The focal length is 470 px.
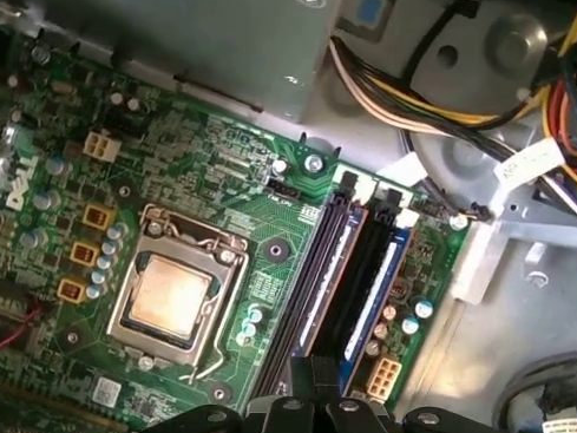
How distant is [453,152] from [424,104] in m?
0.030

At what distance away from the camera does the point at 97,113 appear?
0.694 ft

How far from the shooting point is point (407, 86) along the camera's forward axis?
21.6 cm

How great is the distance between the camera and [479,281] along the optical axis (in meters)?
0.226

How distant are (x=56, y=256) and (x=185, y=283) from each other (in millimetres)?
63

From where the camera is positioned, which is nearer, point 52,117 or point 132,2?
point 132,2

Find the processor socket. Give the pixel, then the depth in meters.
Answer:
(178,295), 0.212 meters

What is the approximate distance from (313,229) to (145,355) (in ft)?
0.324

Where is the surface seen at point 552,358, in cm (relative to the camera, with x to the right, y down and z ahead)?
(13.3, 7.1, 23.3)

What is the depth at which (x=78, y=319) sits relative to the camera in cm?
21.5

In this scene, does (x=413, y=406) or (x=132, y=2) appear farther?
(x=413, y=406)

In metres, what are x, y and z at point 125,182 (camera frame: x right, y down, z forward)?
(-0.075, -0.016, 0.213)

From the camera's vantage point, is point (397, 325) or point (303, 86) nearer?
point (303, 86)

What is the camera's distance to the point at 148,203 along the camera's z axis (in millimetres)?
214

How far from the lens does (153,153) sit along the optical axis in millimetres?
213

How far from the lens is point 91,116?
21.1cm

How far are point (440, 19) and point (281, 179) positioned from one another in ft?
0.345

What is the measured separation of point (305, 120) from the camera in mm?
224
